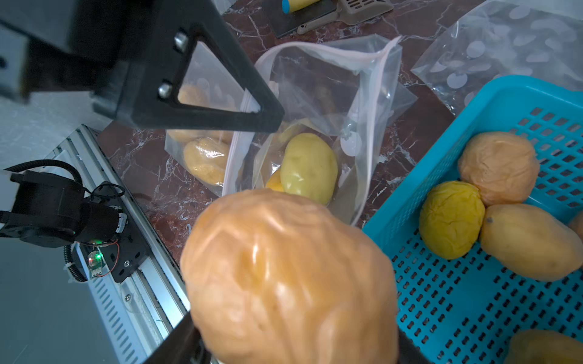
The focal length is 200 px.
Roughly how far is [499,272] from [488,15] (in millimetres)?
382

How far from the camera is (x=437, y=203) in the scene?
0.24m

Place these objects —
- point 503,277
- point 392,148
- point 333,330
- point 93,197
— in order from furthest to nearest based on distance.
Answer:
point 93,197, point 392,148, point 503,277, point 333,330

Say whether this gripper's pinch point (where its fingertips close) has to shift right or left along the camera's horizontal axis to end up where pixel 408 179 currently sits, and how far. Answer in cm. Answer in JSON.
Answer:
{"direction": "right", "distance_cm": 12.1}

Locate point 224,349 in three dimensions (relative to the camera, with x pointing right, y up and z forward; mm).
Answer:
(-17, -42, 56)

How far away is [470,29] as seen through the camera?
32.9 cm

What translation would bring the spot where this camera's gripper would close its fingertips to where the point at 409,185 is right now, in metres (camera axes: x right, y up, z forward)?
(0.121, 0.049, 0.104)

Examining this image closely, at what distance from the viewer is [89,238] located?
0.33 meters

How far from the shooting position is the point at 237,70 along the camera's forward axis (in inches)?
4.21

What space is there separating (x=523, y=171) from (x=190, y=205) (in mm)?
453

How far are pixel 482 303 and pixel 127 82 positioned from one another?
37.1 centimetres

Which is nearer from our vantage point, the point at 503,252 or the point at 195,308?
the point at 195,308

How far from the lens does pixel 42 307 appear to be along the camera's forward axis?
36.3cm

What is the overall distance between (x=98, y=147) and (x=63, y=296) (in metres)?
0.30

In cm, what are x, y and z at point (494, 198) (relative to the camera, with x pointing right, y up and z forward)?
(24.2, -1.6, 23.6)

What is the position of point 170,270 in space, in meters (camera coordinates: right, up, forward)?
(-0.186, -0.133, 0.334)

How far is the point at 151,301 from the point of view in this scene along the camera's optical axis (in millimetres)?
324

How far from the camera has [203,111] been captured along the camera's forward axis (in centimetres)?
10.6

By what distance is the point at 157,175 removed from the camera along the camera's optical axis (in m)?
0.41

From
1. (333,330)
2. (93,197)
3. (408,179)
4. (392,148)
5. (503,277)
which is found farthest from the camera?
(93,197)

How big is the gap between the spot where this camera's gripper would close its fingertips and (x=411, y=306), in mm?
238

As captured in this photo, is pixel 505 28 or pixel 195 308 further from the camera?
pixel 505 28

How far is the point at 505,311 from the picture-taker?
22.9 cm

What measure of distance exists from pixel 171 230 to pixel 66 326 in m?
0.22

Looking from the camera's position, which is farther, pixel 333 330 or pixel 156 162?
pixel 156 162

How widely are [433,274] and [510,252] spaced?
7.6 cm

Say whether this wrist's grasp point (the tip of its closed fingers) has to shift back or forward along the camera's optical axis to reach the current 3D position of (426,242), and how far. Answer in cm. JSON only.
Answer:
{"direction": "forward", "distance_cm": 15.0}
